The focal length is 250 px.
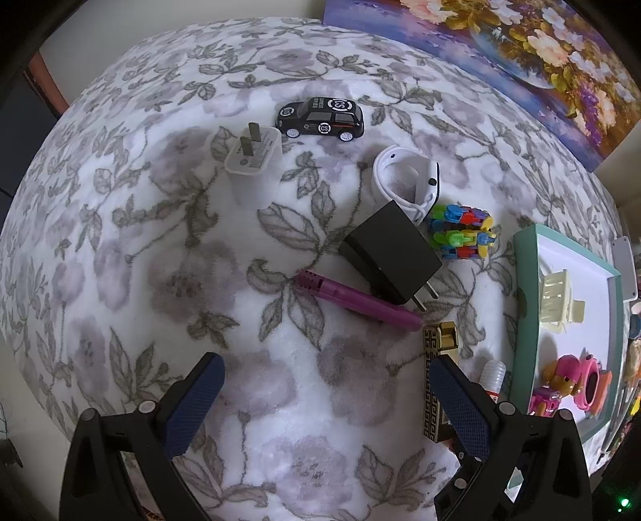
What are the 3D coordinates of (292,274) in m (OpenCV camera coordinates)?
(-0.020, -0.005, 0.155)

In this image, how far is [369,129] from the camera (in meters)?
0.183

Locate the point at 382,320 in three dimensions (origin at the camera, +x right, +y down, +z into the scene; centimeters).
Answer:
(3.5, 2.3, 14.4)

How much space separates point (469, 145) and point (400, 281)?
18.0cm

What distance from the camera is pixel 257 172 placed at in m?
0.124

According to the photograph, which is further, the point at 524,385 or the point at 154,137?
the point at 154,137

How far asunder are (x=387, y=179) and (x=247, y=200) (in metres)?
0.104

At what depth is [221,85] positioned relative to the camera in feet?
0.612

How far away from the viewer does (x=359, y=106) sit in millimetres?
188

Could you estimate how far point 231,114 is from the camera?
0.579 feet

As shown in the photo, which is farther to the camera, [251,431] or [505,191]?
[505,191]

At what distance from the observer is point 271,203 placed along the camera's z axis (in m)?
0.163

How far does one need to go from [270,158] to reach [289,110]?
0.078 m

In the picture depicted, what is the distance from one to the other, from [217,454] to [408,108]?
33.6cm

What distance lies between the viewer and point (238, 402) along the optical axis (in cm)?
13.6

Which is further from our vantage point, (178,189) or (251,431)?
(178,189)

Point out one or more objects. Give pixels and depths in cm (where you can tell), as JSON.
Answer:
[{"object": "purple pen", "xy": [357, 299], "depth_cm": 13.9}, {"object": "flower painting", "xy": [521, 52]}, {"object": "toy car", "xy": [321, 118], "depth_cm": 16.0}, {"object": "black charger", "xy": [391, 251], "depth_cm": 13.4}, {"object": "white charger", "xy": [254, 168], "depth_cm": 12.4}, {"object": "white band", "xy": [405, 180]}]

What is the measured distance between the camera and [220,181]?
0.163 meters
